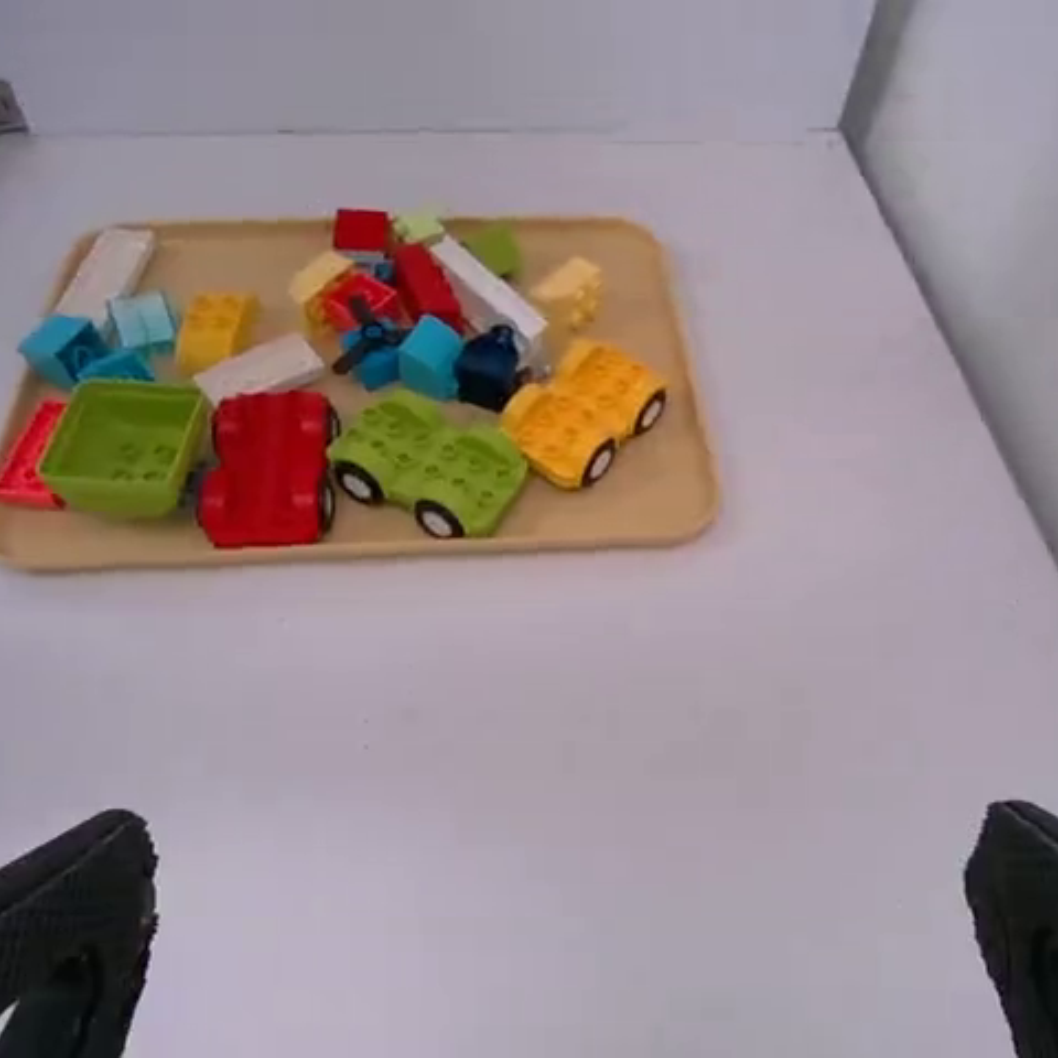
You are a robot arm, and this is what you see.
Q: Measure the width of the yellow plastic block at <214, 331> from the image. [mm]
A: 39mm
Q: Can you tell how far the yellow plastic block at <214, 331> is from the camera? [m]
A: 0.495m
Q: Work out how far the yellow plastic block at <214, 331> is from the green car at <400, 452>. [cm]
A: 14.7cm
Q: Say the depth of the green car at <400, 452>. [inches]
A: 17.5in
